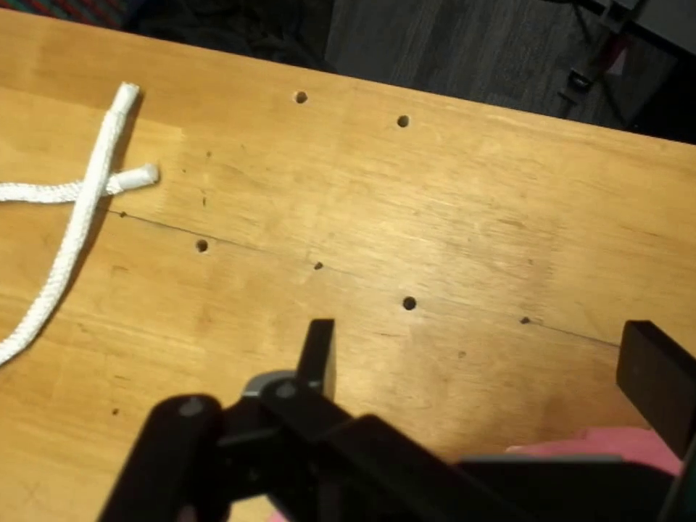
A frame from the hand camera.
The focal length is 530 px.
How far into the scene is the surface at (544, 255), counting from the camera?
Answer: Estimated at 0.351 m.
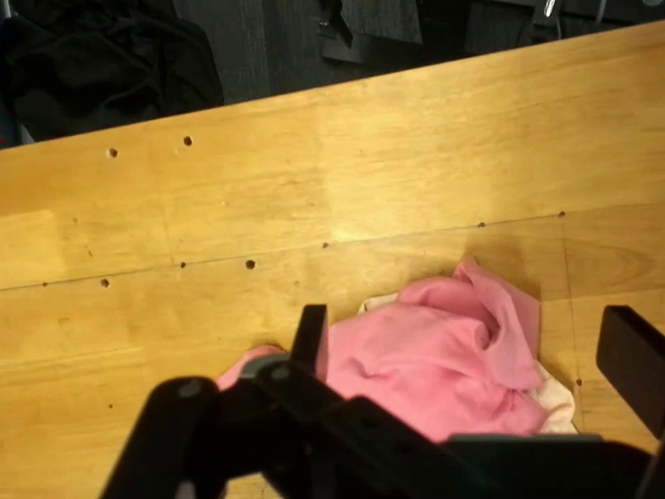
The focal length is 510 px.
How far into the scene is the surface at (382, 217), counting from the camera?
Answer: Estimated at 0.464 m.
